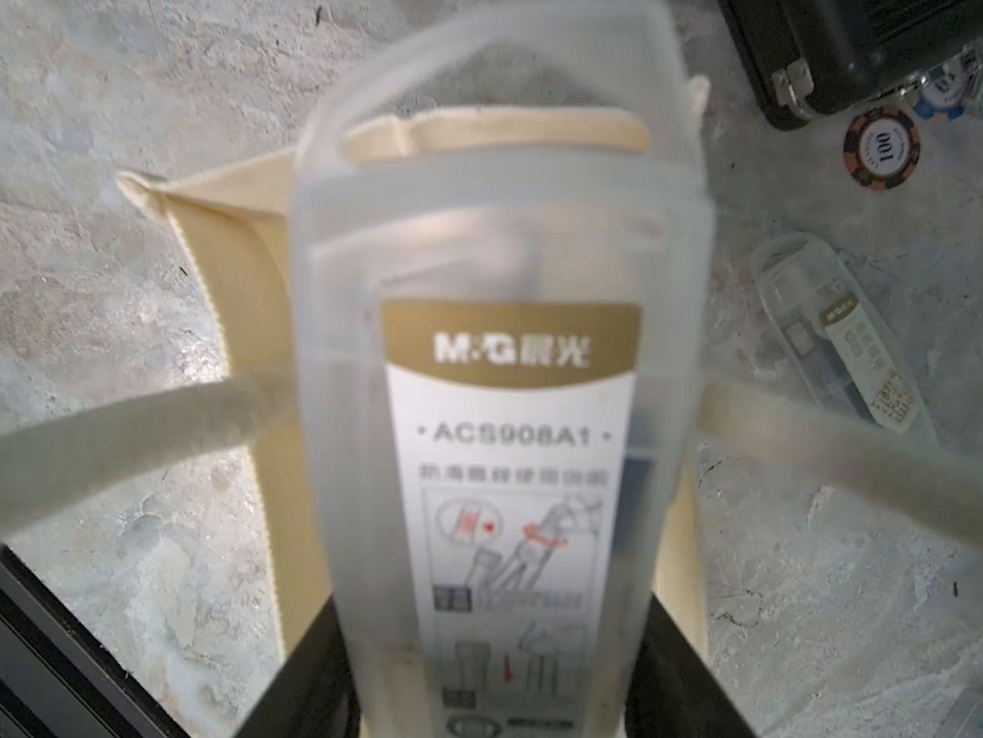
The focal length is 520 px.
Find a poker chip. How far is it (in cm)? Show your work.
Location: (882, 141)
Edges: (844, 148), (920, 148)
Apparent size = 920 - 844 = 76 px
True size ≈ 4.2 cm
Depth = focal length × true size / apparent size = 520 × 4.2 / 76 = 28.7 cm
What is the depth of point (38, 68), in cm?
24.5
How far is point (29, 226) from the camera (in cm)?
24.8
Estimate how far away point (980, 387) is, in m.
0.289
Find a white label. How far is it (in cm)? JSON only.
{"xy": [508, 458], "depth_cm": 5.7}
